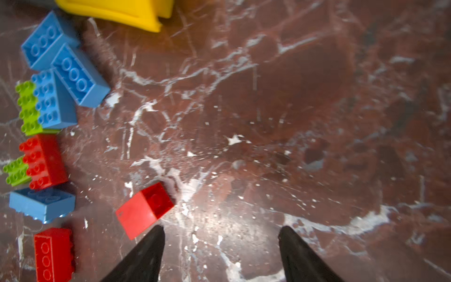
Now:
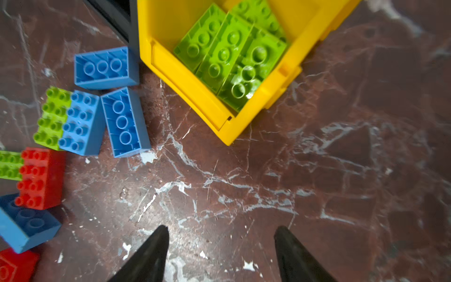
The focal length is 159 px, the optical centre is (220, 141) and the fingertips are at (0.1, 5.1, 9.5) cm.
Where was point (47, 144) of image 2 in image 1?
[33, 131]
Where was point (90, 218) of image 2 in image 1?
[93, 178]
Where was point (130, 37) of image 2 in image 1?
out of view
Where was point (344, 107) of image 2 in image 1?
out of view
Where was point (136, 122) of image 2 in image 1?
[83, 66]
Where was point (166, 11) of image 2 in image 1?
out of view
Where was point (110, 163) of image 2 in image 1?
[88, 124]
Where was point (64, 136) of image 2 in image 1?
[41, 115]
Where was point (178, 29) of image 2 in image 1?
out of view
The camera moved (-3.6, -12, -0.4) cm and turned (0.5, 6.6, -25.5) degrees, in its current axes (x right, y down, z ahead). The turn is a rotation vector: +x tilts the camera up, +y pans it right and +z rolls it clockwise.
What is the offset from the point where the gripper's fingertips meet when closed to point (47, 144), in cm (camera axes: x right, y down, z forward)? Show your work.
In image 1: (33, 131)
Lens distortion: small
Without the rotation = (33, 131) rotated by (-0.5, -6.6, 25.5) degrees = (11, 35)
Disparity in y = 35 - 144 = -109 px
Pixels from centre = 35 - 141 = -106 px
Depth = (focal length * move down - pixels from centre * move ahead) / disparity = (159 * (-12) - (-106) * (-0.4)) / (-109) = (-1908 - 42.4) / (-109) = -1950.4 / (-109) = 17.9 cm
Right of the camera = (x - centre x) * depth / focal length = (47 - 220) * 17.9 / 159 = -19.5 cm
Down from the camera = (y - centre y) * depth / focal length = (144 - 141) * 17.9 / 159 = 0.3 cm
Offset = (right, down, depth) - fingertips = (-19.5, 0.3, 17.9) - (0.1, 5.1, 9.5) = (-19.6, -4.8, 8.4) cm
Between the fingers? no
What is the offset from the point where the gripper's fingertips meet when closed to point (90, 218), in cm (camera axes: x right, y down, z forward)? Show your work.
In image 1: (93, 178)
Lens distortion: small
Without the rotation = (93, 178) rotated by (-0.5, -6.6, 25.5) degrees = (56, 114)
Disparity in y = 114 - 218 = -104 px
Pixels from centre = 114 - 141 = -27 px
Depth = (focal length * move down - pixels from centre * move ahead) / disparity = (159 * (-12) - (-27) * (-0.4)) / (-104) = (-1908 - 10.8) / (-104) = -1918.8 / (-104) = 18.4 cm
Right of the camera ≈ -15.1 cm
Down from the camera ≈ 8.4 cm
Offset = (right, down, depth) - fingertips = (-15.1, 8.4, 18.4) - (0.1, 5.1, 9.5) = (-15.2, 3.3, 8.9) cm
Between the fingers? no
